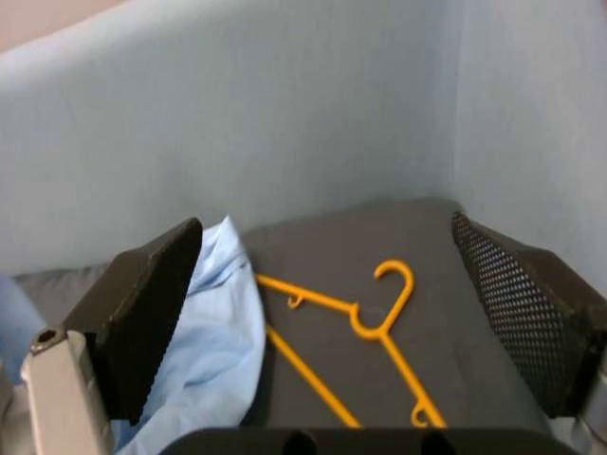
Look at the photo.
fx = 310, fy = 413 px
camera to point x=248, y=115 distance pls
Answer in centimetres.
58.2 cm
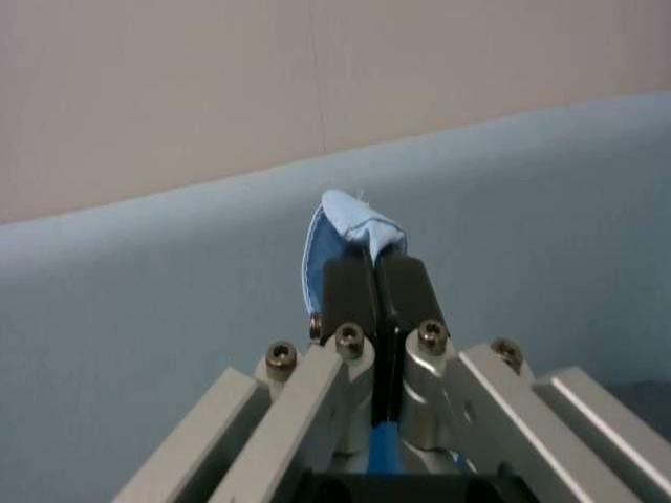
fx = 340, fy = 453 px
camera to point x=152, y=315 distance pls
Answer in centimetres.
50.4 cm
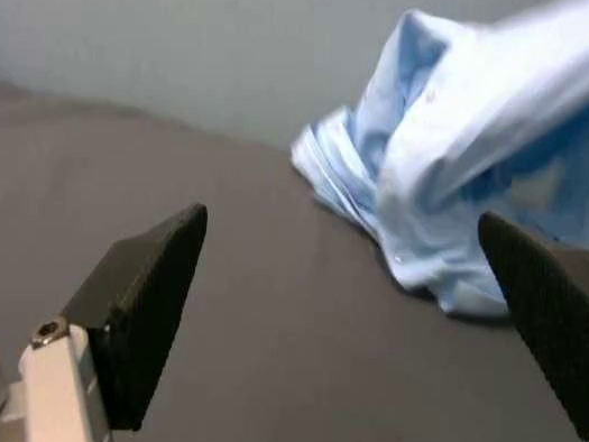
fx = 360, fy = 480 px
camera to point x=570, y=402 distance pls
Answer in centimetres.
8.4 cm
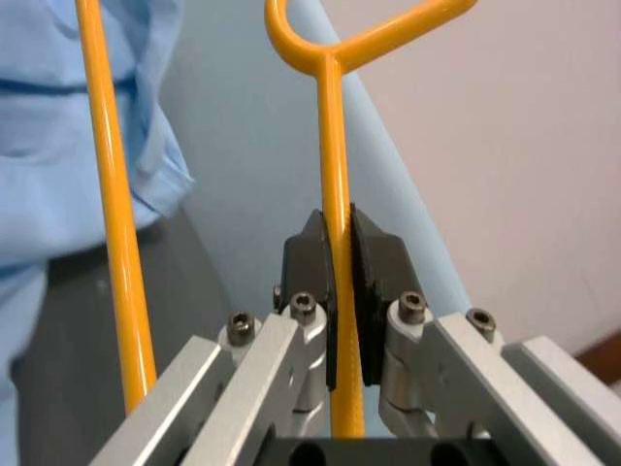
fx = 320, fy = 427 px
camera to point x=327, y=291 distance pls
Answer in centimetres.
9.5 cm
